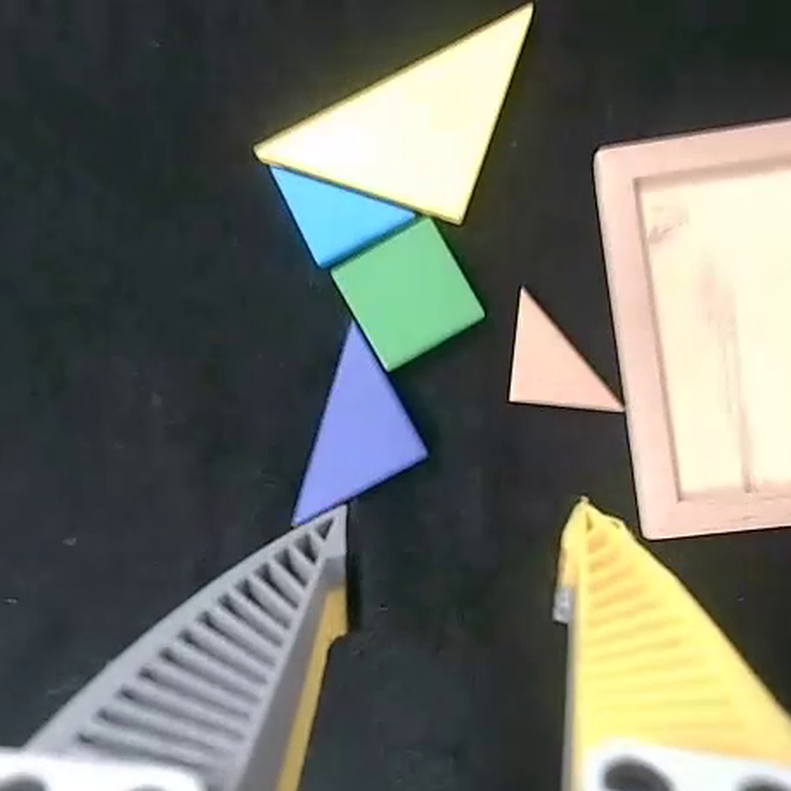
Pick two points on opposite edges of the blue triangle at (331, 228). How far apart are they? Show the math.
Physical size ≈ 2.5 cm
Opposite edges: (319, 266), (345, 189)
Size in pixels = √((345 - 319)² + (266 - 189)²) = 81 px
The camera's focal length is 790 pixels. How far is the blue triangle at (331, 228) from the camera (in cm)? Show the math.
Depth = focal length · physical size / size in pixels = 790 · 2.5 / 81 = 24.4 cm
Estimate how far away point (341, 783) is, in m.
0.25
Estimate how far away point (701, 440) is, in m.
0.24
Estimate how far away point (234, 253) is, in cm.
25.7
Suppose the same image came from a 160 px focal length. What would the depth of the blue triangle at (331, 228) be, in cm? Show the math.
Depth = focal length · physical size / size in pixels = 160 · 2.5 / 81 = 4.9 cm
